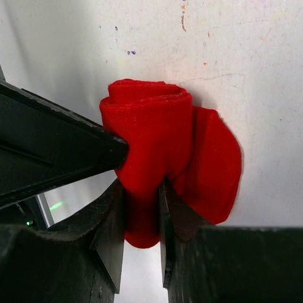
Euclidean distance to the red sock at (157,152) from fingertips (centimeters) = 3.6
